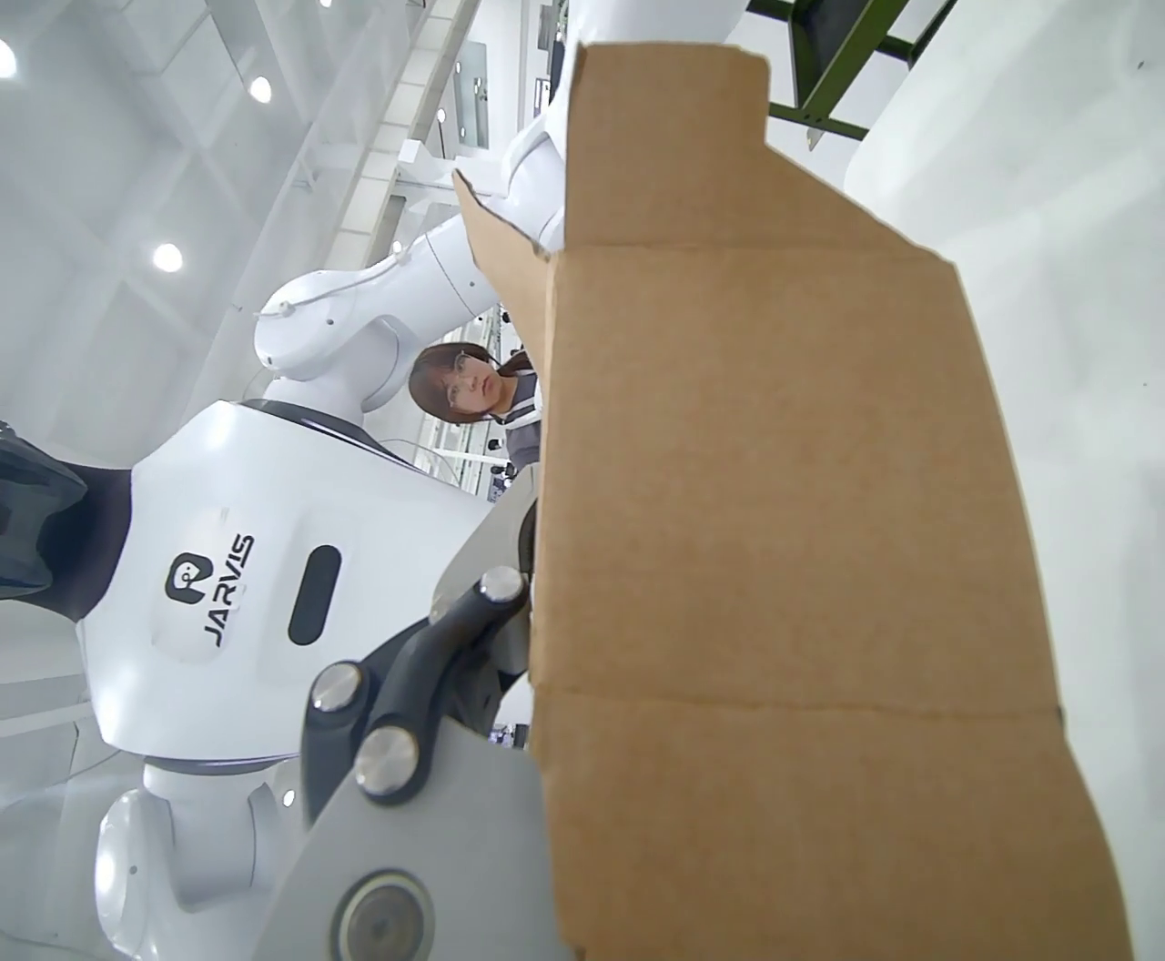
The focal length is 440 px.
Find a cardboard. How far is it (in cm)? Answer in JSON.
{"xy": [798, 735], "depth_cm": 5.0}
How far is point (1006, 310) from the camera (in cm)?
26.3
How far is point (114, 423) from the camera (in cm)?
335.1
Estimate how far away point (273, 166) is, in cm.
398.6
